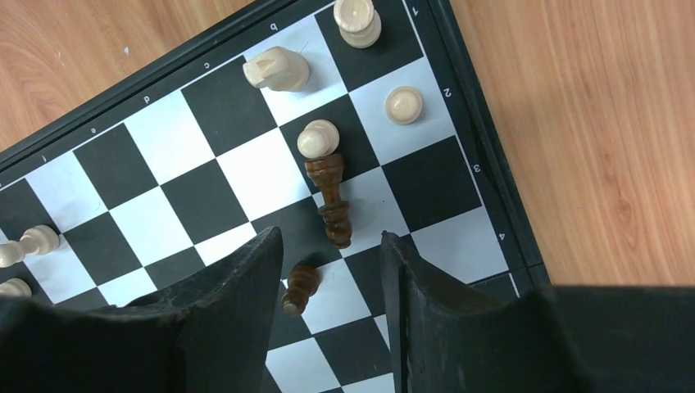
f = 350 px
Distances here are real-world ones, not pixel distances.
### What's the as-the-crow-flies distance from the spot at (497, 174) to the spot at (411, 33)?
Approximately 7.1cm.

### Which has the larger depth value, the spot at (411, 33) or the spot at (427, 304)?
Looks like the spot at (411, 33).

### Is the spot at (461, 79) at a shallower depth than the spot at (570, 243)? Yes or no?
yes

### Determine whether the spot at (497, 174) is located at a distance greater than 11cm from the camera. Yes or no?
yes

### How much distance lies between the spot at (570, 243) and the spot at (419, 212), point to point?
roughly 8.5cm

### In this photo, does the spot at (419, 212) lie less than 10cm from the point the shot was taken from? Yes or no?
no

